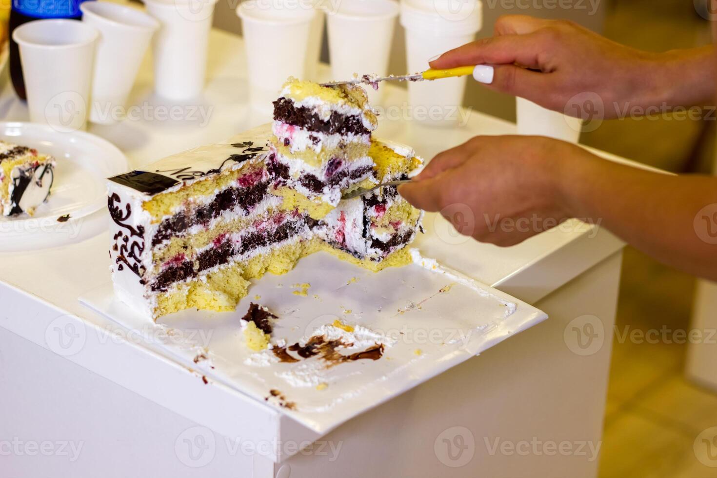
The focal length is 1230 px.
[request] Any idea how wide the white disposable cup seen at x=56, y=71 is? I need it in mm. Just the number.
[reply] 64
[request] Range to the layered cake seen at x=245, y=221? I need it in mm. Just the number.
[reply] 934
[request] What would a ruler say the white plate seen at x=348, y=297 is, lengthwise? I need it in mm. Just the number.
[reply] 332
[request] From the camera, how far is the white disposable cup seen at x=56, y=71? I need it in mm. Just the number.
[reply] 1123
